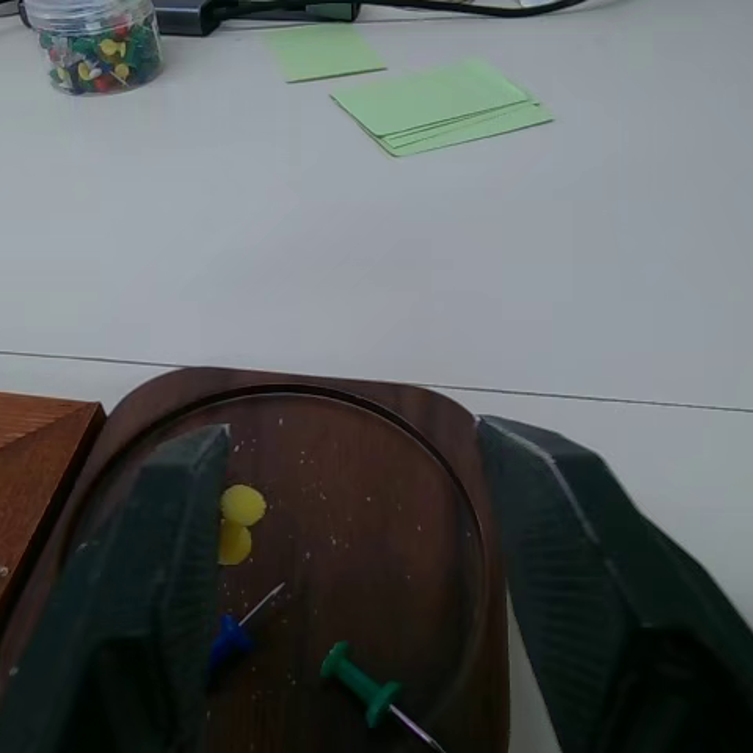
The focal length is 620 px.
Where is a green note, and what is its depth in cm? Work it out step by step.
Position in the image: (320, 50)
Opposite edges: (277, 57), (368, 44)
Apparent size = sqrt((368 - 277)^2 + (57 - 44)^2) = 92 px
Actual size: about 5.5 cm
Distance from the camera = focal length * actual size / apparent size = 620 * 5.5 / 92 = 37.1 cm
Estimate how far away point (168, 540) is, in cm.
6.7
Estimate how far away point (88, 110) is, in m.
0.309
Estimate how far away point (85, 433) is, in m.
0.147
